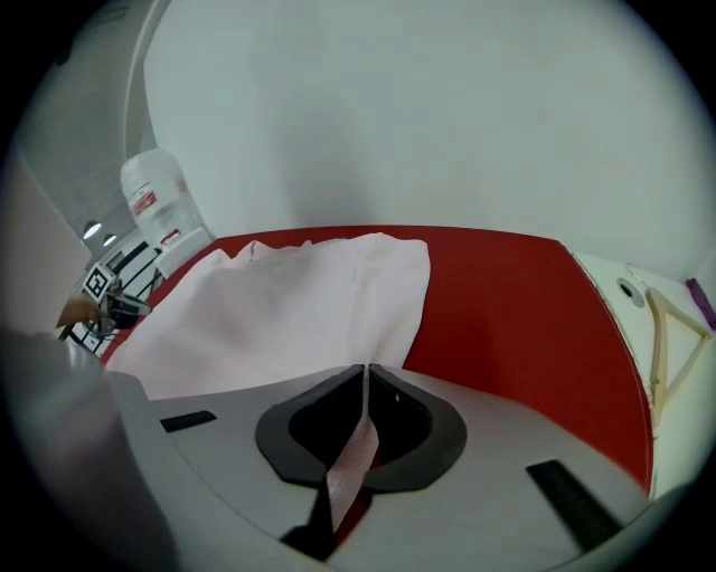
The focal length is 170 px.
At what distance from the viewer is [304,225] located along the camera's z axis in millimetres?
416

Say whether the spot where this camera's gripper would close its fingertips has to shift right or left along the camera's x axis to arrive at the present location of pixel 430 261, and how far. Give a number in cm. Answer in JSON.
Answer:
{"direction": "right", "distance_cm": 9.1}

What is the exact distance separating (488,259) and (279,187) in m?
0.471

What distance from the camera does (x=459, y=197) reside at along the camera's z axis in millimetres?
251

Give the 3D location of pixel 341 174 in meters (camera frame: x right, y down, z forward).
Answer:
(-0.048, -0.218, 0.300)

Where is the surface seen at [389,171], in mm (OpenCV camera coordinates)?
(42, -201, 268)

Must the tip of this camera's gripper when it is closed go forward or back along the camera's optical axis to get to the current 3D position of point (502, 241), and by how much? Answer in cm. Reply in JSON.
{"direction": "forward", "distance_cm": 11.6}

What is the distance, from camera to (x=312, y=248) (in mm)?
263

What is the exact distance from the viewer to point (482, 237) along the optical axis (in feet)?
0.788

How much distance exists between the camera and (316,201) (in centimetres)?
36.2

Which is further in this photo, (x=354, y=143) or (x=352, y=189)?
(x=352, y=189)

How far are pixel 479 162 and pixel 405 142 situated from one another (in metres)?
0.123

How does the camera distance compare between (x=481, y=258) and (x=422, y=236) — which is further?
(x=422, y=236)

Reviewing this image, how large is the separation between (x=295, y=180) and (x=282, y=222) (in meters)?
0.142

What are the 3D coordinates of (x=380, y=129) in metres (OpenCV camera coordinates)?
(0.025, -0.259, 0.222)

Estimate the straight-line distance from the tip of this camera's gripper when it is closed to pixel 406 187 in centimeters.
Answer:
29.5

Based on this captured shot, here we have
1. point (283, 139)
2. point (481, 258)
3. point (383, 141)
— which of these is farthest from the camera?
point (283, 139)

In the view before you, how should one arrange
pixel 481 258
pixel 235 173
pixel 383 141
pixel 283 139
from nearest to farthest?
pixel 481 258 < pixel 383 141 < pixel 283 139 < pixel 235 173

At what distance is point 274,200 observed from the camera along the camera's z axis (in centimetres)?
39.9

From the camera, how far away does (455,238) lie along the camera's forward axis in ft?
0.819

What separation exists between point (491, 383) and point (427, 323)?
74 mm

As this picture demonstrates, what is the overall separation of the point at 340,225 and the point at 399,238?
163 millimetres

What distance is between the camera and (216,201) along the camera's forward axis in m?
0.488

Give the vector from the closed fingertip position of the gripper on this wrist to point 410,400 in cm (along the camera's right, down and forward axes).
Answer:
(2.7, 0.0, -4.0)

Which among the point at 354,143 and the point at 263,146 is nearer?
the point at 354,143

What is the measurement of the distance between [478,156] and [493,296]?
220 millimetres

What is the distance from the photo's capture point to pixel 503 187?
0.207 metres
